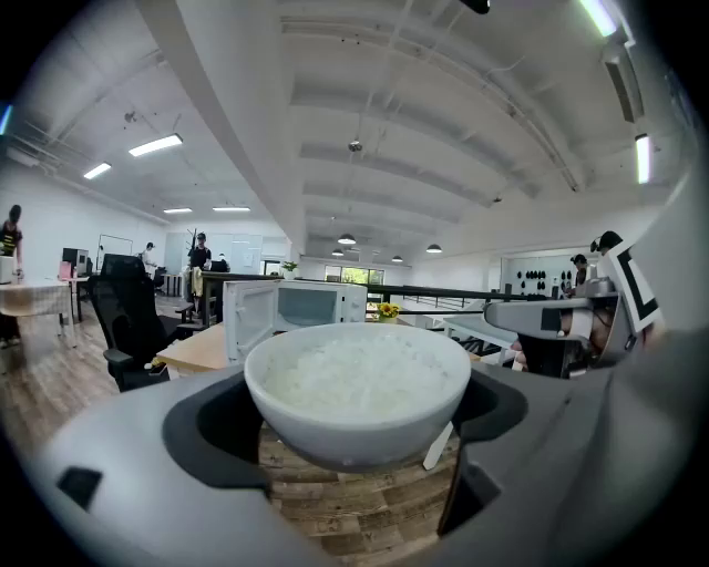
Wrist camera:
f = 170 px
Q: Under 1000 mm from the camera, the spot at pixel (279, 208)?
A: No.
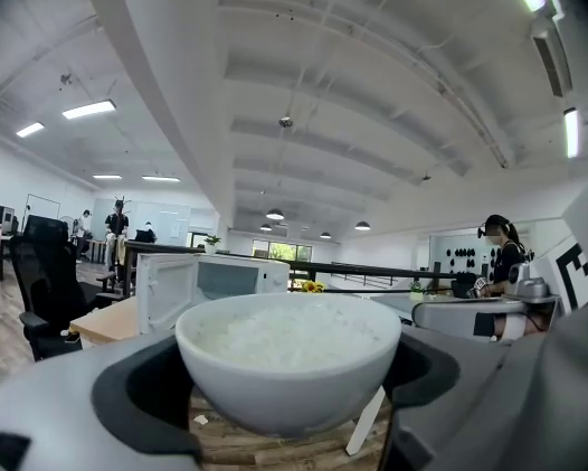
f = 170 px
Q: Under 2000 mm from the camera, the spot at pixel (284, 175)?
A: No.
